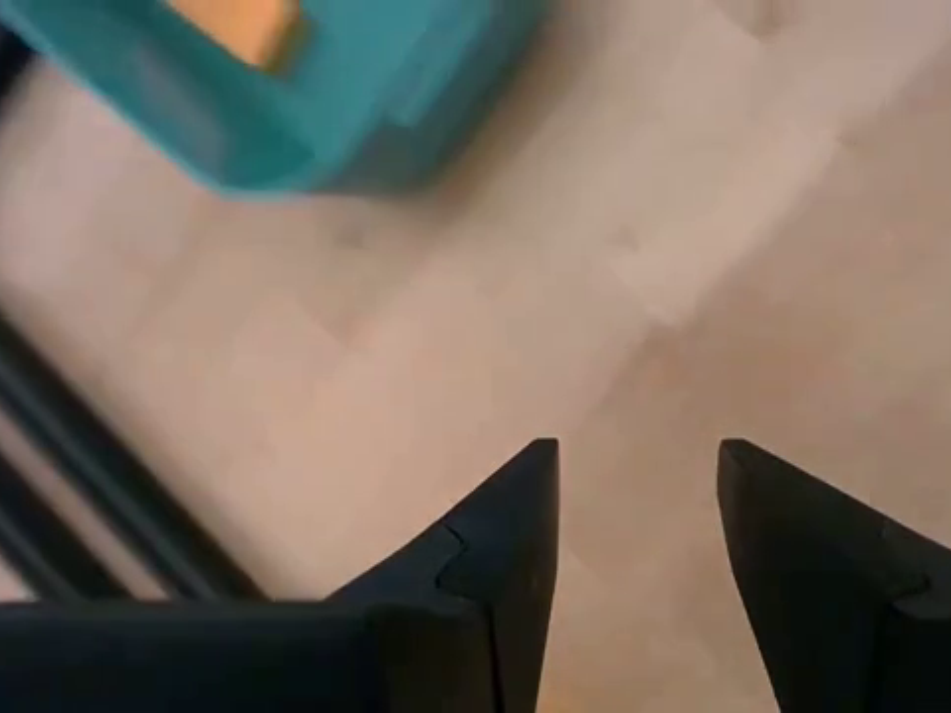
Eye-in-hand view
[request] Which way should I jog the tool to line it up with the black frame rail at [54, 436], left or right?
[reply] I'm going with left.
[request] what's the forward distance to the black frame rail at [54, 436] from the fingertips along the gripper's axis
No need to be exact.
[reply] 16 cm more.
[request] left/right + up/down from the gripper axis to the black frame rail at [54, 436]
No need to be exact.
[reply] Shift 25 cm left and 7 cm down.
